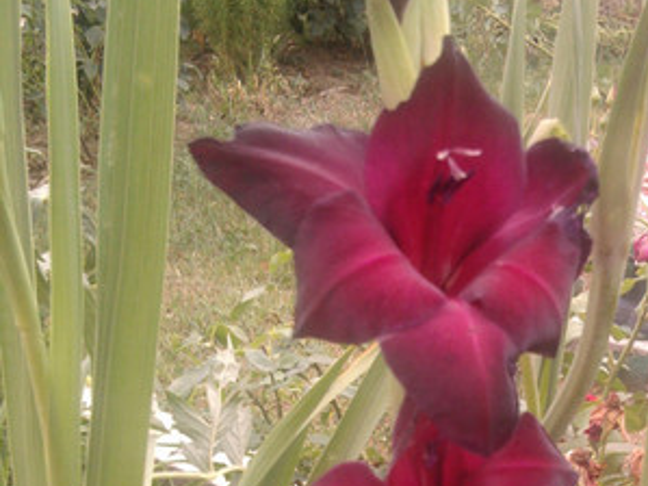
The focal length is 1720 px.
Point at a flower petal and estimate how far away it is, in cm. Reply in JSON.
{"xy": [445, 165], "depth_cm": 51.2}
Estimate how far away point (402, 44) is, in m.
0.520
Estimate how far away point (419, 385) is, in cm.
46.9
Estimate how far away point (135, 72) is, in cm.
72.5
